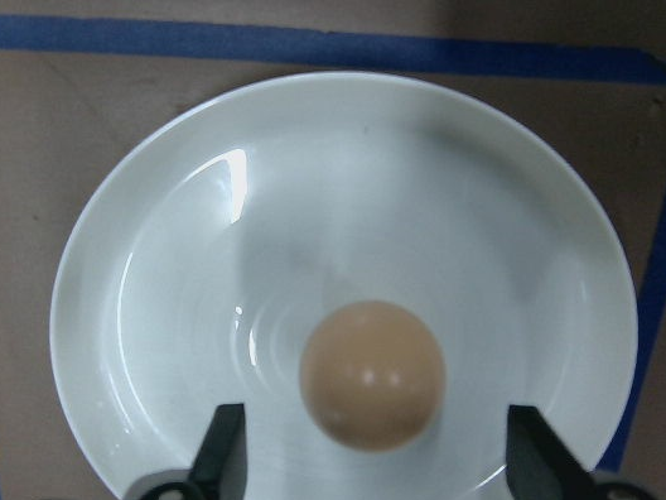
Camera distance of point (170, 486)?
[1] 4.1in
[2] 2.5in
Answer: [1] 4.1in
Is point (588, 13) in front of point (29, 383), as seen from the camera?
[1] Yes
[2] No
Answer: [1] Yes
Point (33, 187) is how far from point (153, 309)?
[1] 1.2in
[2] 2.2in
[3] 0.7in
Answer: [2] 2.2in
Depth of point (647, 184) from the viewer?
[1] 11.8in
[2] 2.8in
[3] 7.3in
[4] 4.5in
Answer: [3] 7.3in
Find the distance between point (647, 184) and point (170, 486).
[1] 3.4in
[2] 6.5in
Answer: [2] 6.5in
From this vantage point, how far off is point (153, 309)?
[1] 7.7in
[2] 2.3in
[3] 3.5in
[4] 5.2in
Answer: [1] 7.7in
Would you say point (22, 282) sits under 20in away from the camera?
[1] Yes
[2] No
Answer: [1] Yes
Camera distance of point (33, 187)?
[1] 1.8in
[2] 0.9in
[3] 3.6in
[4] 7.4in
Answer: [4] 7.4in
